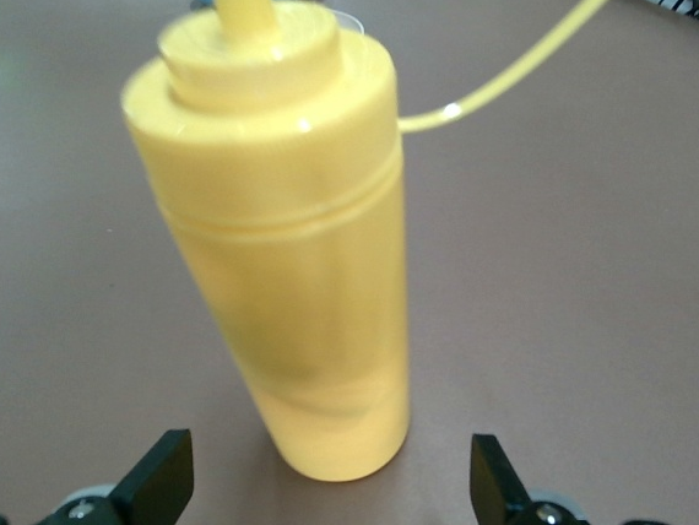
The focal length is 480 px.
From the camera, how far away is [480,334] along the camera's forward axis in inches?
9.55

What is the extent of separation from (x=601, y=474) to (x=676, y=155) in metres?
0.256

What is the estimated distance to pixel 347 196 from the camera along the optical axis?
101 mm

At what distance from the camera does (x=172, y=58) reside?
0.092m

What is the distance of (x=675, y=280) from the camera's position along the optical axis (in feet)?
0.826

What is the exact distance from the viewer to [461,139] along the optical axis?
1.239ft

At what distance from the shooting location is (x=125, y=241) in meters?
0.329

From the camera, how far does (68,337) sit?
10.72 inches

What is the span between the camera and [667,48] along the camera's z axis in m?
0.456

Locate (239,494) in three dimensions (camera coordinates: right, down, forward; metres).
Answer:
(-0.046, 0.098, 0.199)

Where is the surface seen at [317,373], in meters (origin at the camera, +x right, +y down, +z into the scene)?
(-0.009, 0.033, 0.139)

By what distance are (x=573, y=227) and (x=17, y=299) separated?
349 millimetres

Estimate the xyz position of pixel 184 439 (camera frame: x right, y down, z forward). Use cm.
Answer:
(-5.0, 5.4, 14.4)

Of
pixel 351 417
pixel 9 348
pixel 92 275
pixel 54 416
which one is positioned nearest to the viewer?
pixel 351 417

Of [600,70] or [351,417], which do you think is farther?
[600,70]

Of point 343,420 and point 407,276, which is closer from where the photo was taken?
point 343,420

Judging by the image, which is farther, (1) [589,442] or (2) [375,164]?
(1) [589,442]

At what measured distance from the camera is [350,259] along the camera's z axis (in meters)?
0.113

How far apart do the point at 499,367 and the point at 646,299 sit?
0.093 m

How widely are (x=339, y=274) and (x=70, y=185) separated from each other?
357 mm

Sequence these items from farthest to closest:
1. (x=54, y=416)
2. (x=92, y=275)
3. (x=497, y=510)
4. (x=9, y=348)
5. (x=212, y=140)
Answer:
1. (x=92, y=275)
2. (x=9, y=348)
3. (x=54, y=416)
4. (x=497, y=510)
5. (x=212, y=140)

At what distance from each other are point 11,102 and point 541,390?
1.935ft

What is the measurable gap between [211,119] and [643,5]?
643 millimetres
